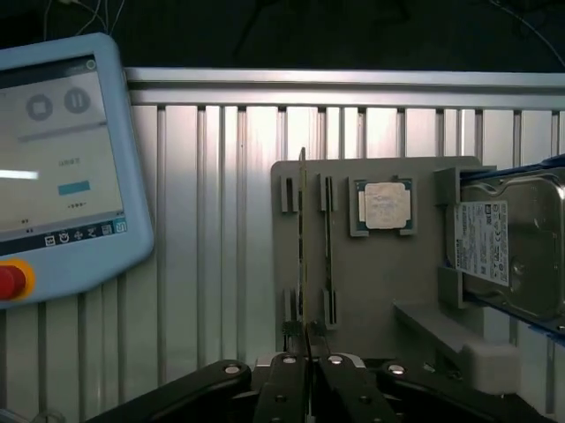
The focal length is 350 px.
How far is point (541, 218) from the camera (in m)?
0.213
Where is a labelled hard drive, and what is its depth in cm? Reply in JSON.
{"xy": [508, 247], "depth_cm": 24.5}
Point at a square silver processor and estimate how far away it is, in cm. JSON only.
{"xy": [386, 205], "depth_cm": 32.6}
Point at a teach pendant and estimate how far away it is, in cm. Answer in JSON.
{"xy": [54, 167], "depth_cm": 31.1}
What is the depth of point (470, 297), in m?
0.301
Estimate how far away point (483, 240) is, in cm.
27.4
